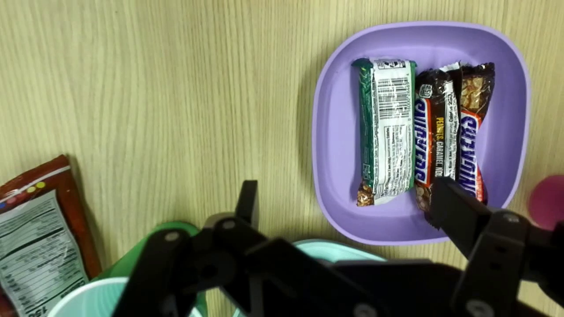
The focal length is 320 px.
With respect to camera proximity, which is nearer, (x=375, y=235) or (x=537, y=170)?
(x=375, y=235)

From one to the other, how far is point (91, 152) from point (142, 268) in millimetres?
220

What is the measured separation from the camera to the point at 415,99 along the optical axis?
0.888 feet

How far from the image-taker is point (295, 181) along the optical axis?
0.293 m

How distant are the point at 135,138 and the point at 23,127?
0.284 ft

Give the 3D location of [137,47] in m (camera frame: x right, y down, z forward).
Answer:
(-0.118, -0.086, 0.257)

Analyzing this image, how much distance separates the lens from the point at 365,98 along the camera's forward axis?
0.264 meters

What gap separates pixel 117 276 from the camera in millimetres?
175

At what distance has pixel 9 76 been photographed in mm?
252

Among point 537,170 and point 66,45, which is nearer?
point 66,45

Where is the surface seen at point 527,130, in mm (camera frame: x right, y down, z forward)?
(204, -21, 271)

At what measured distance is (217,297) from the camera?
309 millimetres

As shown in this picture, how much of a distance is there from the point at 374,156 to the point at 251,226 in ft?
0.596

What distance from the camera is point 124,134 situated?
0.270m

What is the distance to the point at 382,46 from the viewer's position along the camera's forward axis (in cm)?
27.2

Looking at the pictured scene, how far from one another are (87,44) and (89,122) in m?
0.062

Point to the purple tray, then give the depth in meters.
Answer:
[342,131], 0.286 meters
